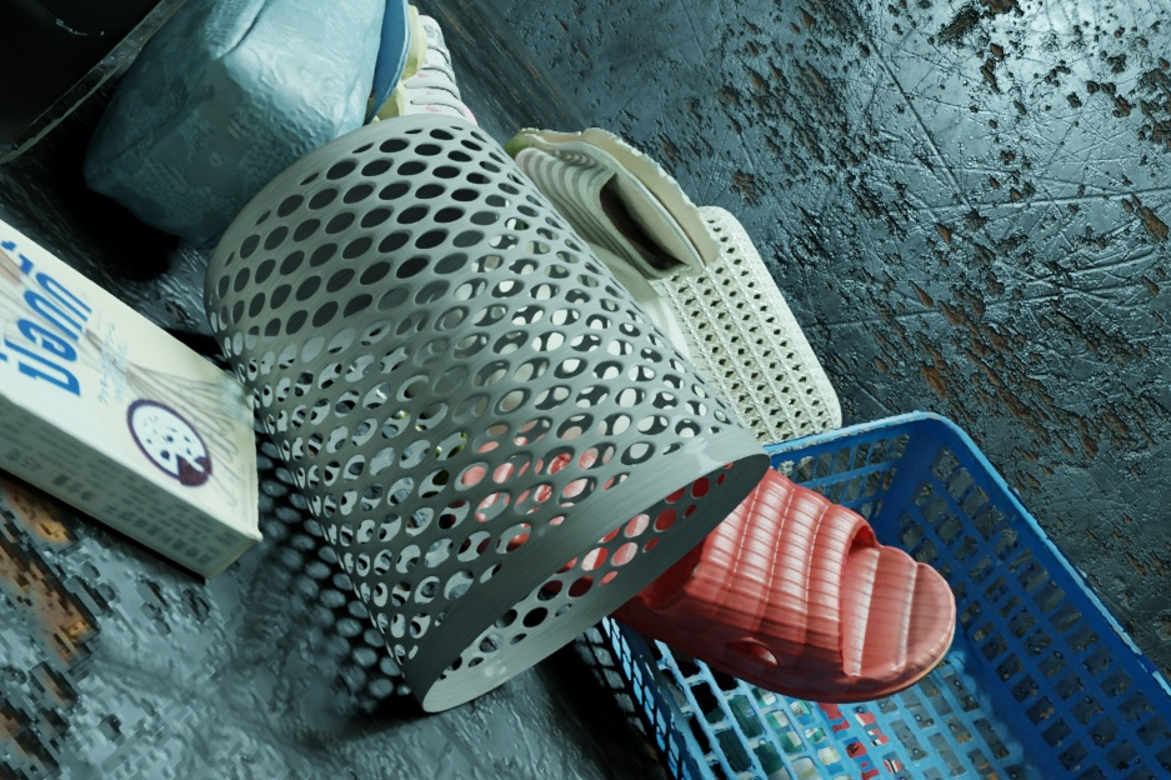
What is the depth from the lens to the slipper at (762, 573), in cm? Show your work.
Edge pixels: (613, 614), (955, 605)
Actual span across the line of sight ≈ 16.1 cm
Apparent span = √((955 - 613)² + (614 - 605)²) = 342 px
Focal length ≈ 1150 px
Depth = focal length × actual span / apparent span = 1150 × 16.1 / 342 = 54.1 cm
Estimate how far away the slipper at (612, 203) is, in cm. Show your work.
Edge pixels: (533, 128), (679, 275)
Actual span across the line of sight ≈ 13.7 cm
Apparent span = √((679 - 533)² + (275 - 128)²) = 207 px
Depth = focal length × actual span / apparent span = 1150 × 13.7 / 207 = 76.1 cm
